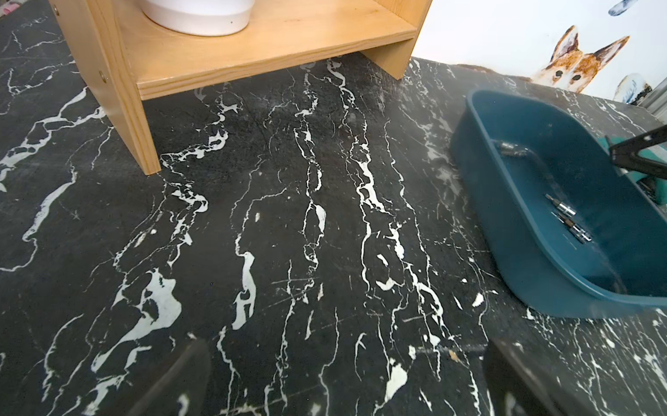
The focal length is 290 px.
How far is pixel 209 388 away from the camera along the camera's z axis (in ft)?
0.583

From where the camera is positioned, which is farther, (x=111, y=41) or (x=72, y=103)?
(x=72, y=103)

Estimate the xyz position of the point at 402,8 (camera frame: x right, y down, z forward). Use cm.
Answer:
(9.4, -25.6, 37.9)

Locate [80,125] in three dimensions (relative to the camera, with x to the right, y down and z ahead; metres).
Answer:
(-0.222, -0.069, 0.265)

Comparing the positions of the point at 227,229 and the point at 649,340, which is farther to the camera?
the point at 649,340

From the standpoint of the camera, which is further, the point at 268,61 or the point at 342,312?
the point at 268,61

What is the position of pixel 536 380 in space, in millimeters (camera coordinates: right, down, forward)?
(53, 42, 76)

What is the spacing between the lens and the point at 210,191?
0.253m

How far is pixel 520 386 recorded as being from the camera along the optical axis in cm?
8.2

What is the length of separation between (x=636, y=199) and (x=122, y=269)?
1.472ft

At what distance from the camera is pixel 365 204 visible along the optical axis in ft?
0.914

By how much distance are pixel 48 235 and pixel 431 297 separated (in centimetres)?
27.6

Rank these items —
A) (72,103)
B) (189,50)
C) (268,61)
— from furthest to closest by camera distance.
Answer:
(72,103) → (268,61) → (189,50)

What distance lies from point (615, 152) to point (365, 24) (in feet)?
0.945

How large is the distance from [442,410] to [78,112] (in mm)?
373

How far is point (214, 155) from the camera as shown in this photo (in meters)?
0.276

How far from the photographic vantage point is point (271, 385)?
184 mm

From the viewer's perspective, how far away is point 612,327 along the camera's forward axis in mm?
256

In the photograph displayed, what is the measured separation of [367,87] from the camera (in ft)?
1.325

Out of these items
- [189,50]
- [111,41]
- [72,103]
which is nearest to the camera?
[111,41]

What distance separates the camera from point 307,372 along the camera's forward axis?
0.191m

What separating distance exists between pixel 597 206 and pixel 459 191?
152mm

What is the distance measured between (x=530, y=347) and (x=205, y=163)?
1.009 ft
